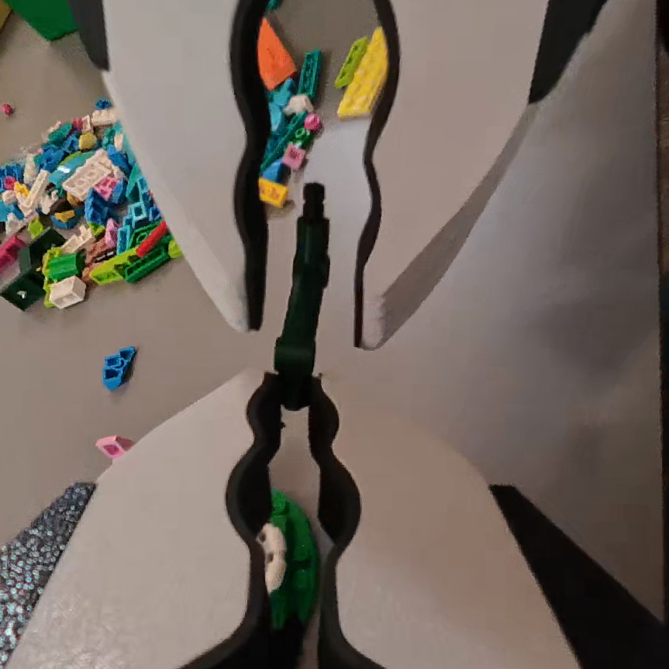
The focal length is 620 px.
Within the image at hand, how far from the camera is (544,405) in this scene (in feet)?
0.600

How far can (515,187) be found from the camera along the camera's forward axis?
0.230m

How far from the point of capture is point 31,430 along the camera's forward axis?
28.1 cm

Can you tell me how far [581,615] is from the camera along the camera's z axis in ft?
0.238

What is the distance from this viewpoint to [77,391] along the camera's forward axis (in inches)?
11.02

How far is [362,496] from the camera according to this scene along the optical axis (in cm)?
9.0

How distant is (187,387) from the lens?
0.250 m

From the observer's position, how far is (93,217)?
327mm
